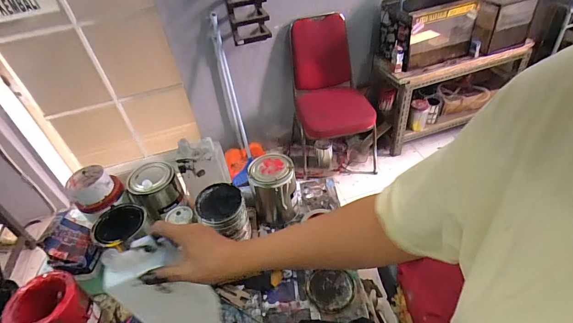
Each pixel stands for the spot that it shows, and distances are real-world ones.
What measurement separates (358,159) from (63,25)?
1.845m

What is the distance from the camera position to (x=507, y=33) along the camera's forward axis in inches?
76.33

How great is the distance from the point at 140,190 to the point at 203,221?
0.561ft

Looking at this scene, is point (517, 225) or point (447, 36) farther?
point (447, 36)

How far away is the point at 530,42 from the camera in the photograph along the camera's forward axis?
205.4 centimetres

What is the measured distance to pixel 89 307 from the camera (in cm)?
61.8

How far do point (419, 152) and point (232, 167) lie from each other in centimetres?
125.1

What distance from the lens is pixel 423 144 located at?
7.220 feet

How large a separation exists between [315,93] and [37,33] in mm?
1518

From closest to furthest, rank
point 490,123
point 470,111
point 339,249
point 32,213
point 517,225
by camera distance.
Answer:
point 517,225
point 490,123
point 339,249
point 32,213
point 470,111

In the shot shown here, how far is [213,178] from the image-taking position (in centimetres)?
76.6

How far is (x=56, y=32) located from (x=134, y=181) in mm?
1484

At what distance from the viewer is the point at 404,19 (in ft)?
6.064

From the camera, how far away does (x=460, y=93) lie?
235.0 centimetres

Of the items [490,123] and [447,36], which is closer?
[490,123]

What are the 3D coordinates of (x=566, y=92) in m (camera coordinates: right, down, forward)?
(0.175, -0.043, 0.207)

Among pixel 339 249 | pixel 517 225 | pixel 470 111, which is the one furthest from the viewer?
pixel 470 111

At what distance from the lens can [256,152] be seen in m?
2.349

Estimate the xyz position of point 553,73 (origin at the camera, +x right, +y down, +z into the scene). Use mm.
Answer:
(180, -59, 223)

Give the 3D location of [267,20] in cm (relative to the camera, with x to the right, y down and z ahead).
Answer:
(-10.7, -77.3, 181.7)

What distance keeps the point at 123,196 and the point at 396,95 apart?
1969 millimetres

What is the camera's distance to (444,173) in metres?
0.316
